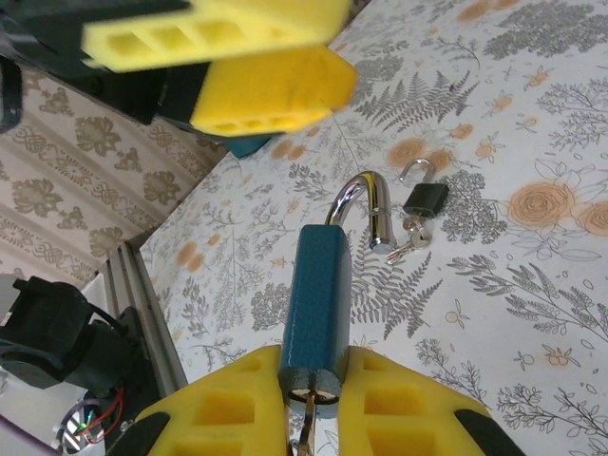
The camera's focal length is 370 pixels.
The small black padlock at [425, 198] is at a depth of 0.32 meters.
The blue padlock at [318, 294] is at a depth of 0.08 meters.
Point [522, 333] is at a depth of 0.22 meters.
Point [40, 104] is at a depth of 0.56 meters.
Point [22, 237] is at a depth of 0.61 meters.
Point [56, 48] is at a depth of 0.09 meters.
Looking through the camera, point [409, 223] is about 0.31 meters away.
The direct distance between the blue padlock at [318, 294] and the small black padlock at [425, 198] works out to 0.26 meters.
